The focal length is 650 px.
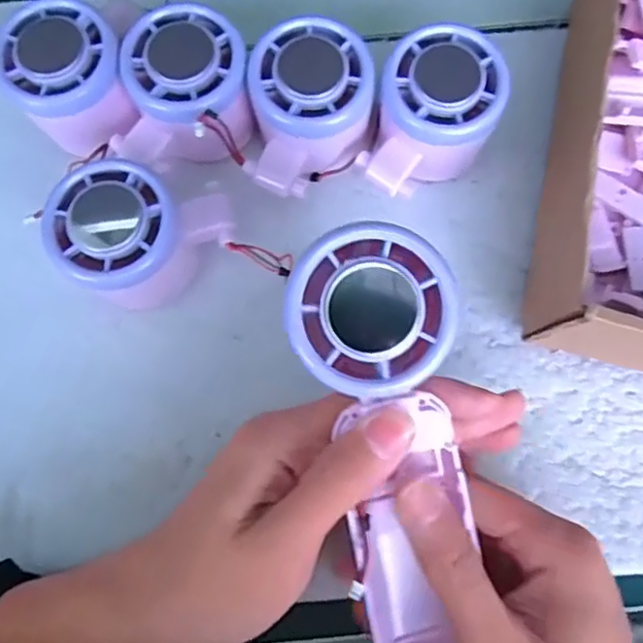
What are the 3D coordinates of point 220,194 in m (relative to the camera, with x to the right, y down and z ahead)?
(-0.046, -0.058, 0.297)

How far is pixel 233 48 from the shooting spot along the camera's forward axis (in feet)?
0.934

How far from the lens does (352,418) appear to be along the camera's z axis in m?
0.228

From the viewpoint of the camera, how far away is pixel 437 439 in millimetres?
232

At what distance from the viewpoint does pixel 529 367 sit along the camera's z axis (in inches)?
12.02

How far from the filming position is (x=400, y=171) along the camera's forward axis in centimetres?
29.2

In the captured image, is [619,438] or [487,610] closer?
[487,610]

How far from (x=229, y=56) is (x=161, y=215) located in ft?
0.260

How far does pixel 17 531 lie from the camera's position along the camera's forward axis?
0.301 metres

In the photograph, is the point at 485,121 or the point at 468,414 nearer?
the point at 468,414

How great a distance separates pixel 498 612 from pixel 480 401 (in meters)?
0.070

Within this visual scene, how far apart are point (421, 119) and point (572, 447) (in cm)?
16.4

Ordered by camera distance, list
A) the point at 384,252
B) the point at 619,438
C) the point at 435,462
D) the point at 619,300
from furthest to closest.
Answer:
the point at 619,438 > the point at 619,300 > the point at 435,462 > the point at 384,252

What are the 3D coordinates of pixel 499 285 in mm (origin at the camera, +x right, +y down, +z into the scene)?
(87, -18, 313)

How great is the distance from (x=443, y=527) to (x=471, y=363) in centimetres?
10.5

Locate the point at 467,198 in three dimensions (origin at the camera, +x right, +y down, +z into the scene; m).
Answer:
(0.073, -0.061, 0.318)

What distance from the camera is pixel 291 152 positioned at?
0.964 feet

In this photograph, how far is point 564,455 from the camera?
0.298 meters

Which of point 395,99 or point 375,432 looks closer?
point 375,432

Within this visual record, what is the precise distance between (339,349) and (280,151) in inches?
5.00

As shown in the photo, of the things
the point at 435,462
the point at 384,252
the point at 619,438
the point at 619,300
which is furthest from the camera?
the point at 619,438

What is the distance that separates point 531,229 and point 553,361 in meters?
0.065

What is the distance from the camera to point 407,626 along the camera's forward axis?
9.98 inches
